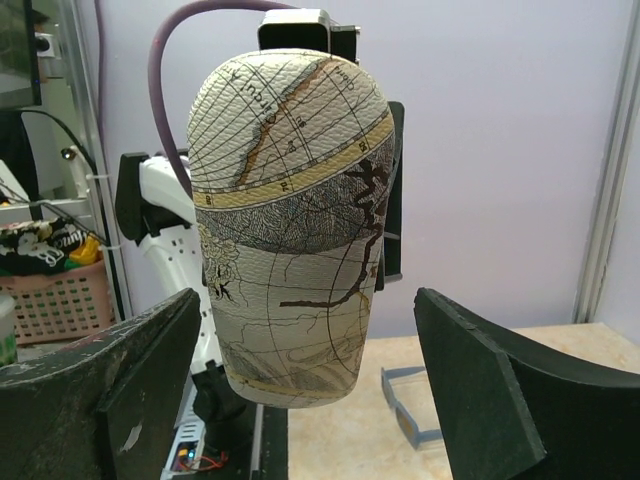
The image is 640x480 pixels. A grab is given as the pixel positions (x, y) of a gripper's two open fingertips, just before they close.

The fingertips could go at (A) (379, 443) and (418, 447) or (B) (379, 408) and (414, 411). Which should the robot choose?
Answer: B

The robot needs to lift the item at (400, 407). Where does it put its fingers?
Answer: [[375, 396], [402, 397]]

